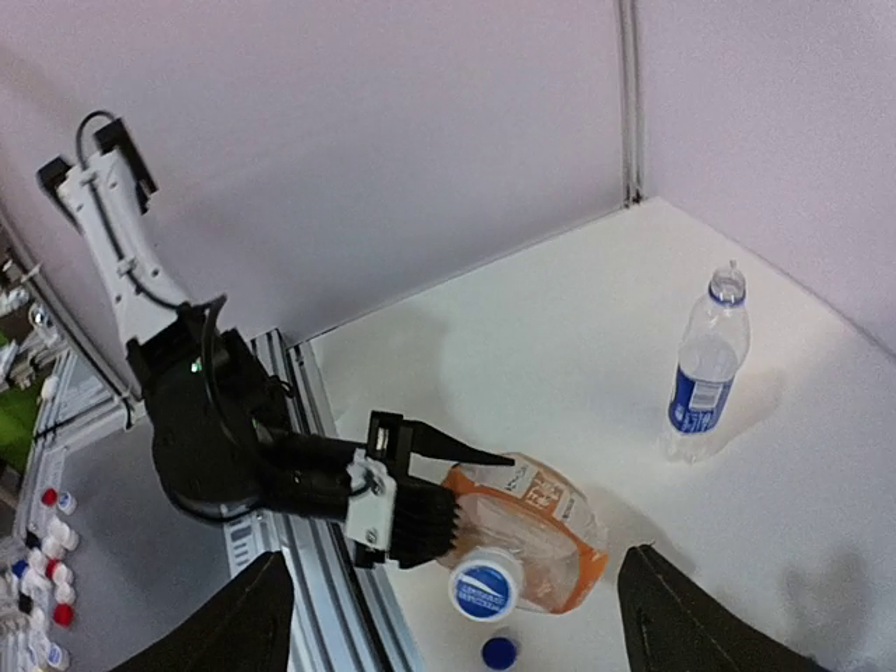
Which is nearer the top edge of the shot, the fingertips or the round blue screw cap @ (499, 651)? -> The fingertips are nearer the top of the shot than the round blue screw cap @ (499, 651).
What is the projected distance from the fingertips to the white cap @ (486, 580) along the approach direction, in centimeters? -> 5.4 centimeters.
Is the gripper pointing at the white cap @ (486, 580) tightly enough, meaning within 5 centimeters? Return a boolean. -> false
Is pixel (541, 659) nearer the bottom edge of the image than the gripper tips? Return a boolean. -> True.
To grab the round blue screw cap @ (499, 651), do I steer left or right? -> I'd say right.
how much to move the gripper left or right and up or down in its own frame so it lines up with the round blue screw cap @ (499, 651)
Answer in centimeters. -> Go 4.2 centimeters right and 31.3 centimeters down.
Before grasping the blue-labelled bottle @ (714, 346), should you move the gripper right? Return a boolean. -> true
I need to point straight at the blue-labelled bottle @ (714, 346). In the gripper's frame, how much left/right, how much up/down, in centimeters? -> Go 21.0 centimeters right and 6.5 centimeters down.
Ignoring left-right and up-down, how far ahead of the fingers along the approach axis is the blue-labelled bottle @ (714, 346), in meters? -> 0.242 meters forward.
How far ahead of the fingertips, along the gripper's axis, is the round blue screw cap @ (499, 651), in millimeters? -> The round blue screw cap @ (499, 651): 142 millimeters.
